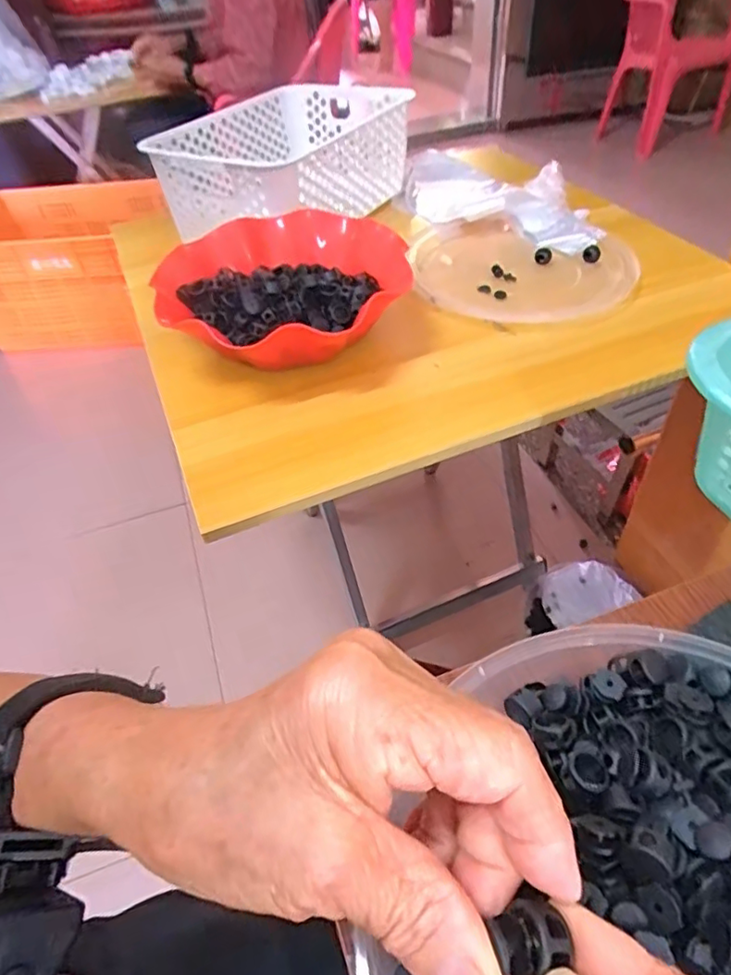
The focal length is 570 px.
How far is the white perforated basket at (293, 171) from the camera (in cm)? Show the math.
Endpoints: (137, 149), (408, 112)
Real size ~ 37.1 cm
Apparent size = sqrt((408 - 137)**2 + (149 - 112)**2) = 274 px
Distance = focal length * real size / apparent size = 570 * 37.1 / 274 = 77.2 cm
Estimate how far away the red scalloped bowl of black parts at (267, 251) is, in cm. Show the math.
Endpoints: (153, 307), (411, 269)
Real size ~ 25.1 cm
Apparent size = sqrt((411 - 153)**2 + (307 - 269)**2) = 261 px
Distance = focal length * real size / apparent size = 570 * 25.1 / 261 = 54.8 cm
